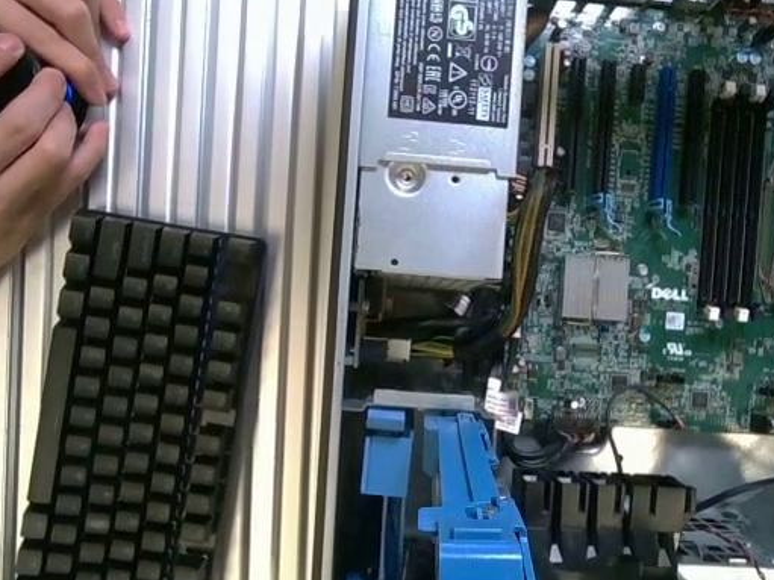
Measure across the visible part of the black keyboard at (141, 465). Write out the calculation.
Real size ≈ 12.1 cm
Edges: (36, 447), (224, 479)
Apparent size = √((224 - 36)² + (479 - 447)²) = 191 px
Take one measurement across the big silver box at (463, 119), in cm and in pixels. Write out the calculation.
Real size ≈ 6.5 cm
Edges: (364, 113), (518, 123)
Apparent size = √((518 - 364)² + (123 - 113)²) = 154 px
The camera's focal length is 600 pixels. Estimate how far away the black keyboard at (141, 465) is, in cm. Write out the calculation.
Distance = focal length · real size / apparent size = 600 · 12.1 / 191 = 38.0 cm
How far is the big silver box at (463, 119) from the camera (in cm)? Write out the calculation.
Distance = focal length · real size / apparent size = 600 · 6.5 / 154 = 25.3 cm
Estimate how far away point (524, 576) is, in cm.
10.7
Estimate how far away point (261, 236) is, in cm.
41.5
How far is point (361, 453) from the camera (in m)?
0.275
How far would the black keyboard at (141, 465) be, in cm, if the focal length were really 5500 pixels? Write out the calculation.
Distance = focal length · real size / apparent size = 5500 · 12.1 / 191 = 348.4 cm
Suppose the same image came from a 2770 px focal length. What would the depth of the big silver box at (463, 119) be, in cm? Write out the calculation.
Distance = focal length · real size / apparent size = 2770 · 6.5 / 154 = 116.9 cm
